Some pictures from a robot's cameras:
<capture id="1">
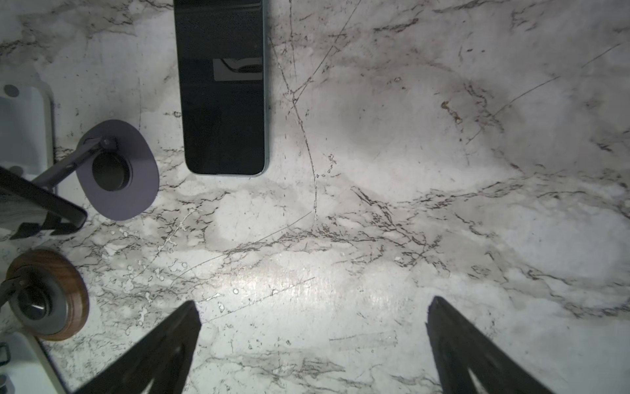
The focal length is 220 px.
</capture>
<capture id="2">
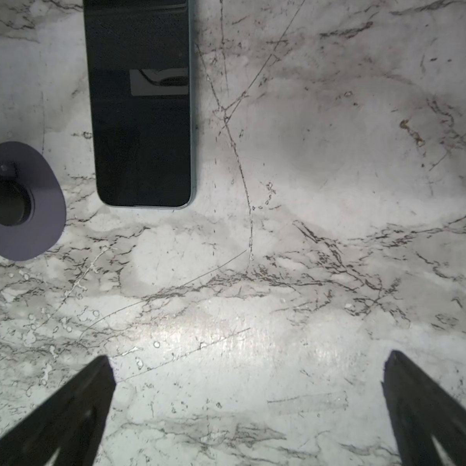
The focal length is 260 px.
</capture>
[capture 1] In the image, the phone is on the left.
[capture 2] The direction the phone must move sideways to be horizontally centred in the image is right.
